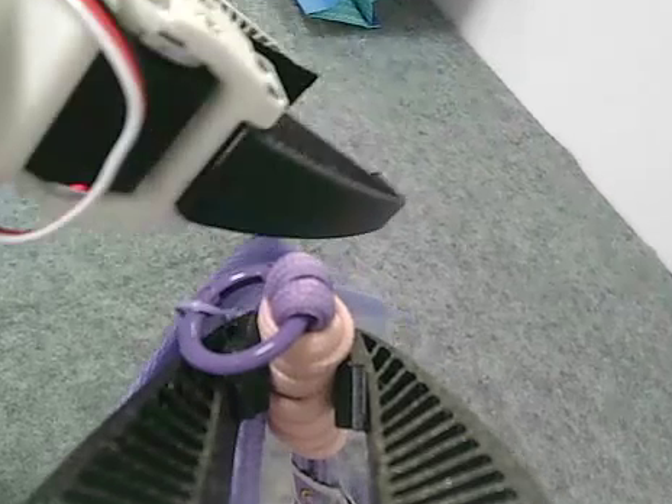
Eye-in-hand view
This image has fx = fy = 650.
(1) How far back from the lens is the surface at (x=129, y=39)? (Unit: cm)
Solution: 10.3 cm
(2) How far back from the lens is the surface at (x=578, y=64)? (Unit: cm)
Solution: 52.4 cm
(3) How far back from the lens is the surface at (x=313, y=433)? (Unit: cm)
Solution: 12.4 cm
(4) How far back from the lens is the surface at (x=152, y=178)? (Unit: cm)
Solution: 12.6 cm
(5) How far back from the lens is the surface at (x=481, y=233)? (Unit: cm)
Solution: 45.6 cm
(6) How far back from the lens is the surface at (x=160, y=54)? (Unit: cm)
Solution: 10.8 cm
